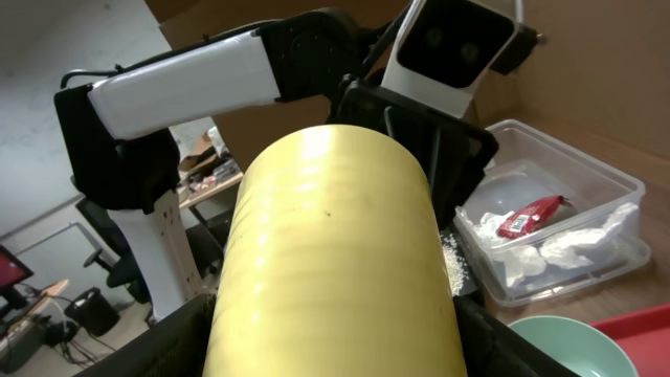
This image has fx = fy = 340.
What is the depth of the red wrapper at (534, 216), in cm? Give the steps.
Actual span ≈ 11.4 cm
Endpoints: (499, 234), (567, 200)
Apparent span = √((567 − 499)² + (234 − 200)²) = 76 px
Distance from the camera = focal length × actual span ÷ apparent span = 340 × 11.4 ÷ 76 = 51.0 cm
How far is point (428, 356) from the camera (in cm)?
6.9
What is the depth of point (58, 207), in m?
2.613
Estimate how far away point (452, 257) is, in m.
0.542
